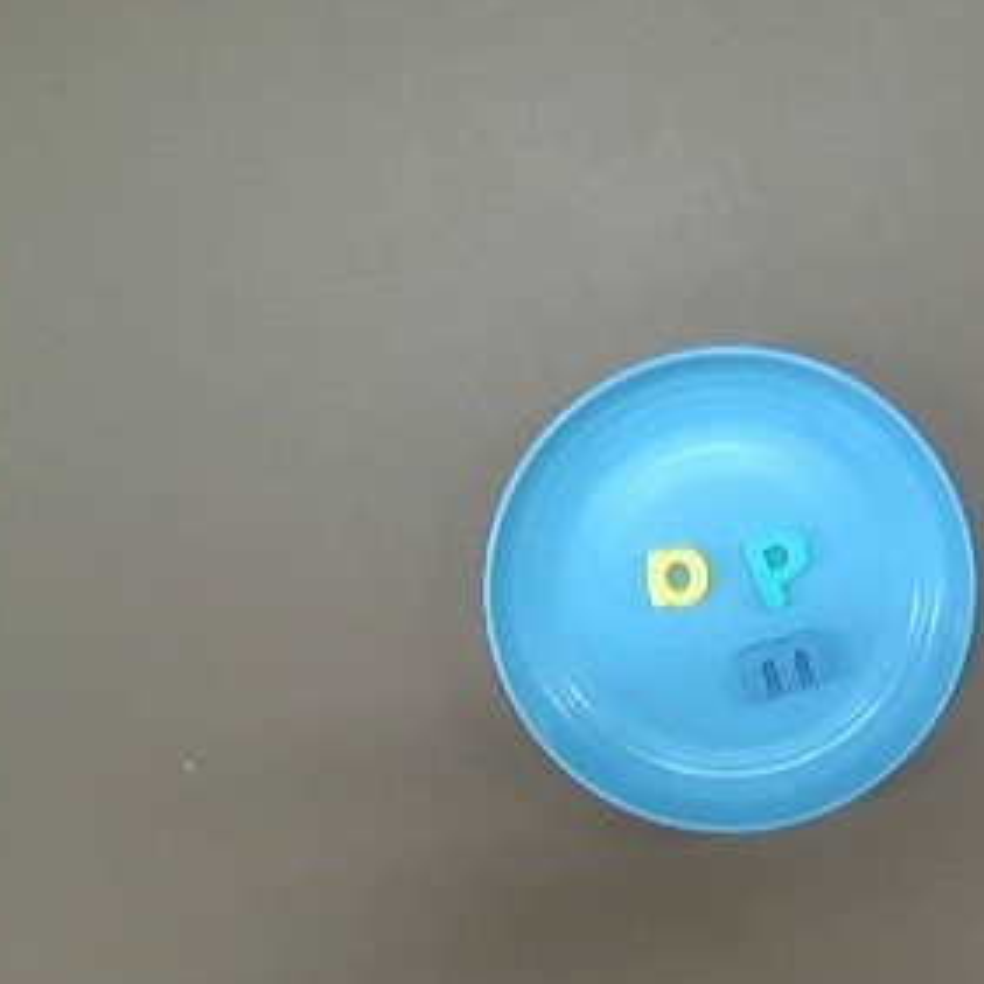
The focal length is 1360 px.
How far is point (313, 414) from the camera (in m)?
0.56
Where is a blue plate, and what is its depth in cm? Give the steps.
Pixel: (733, 558)
Endpoints: (558, 761), (902, 417)
Size in pixels = √((902 - 558)² + (761 - 417)²) = 486 px
Physical size ≈ 19.7 cm
Distance from the camera = focal length × physical size / size in pixels = 1360 × 19.7 / 486 = 55.1 cm
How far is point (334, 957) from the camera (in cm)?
58.9
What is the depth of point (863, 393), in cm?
53.2
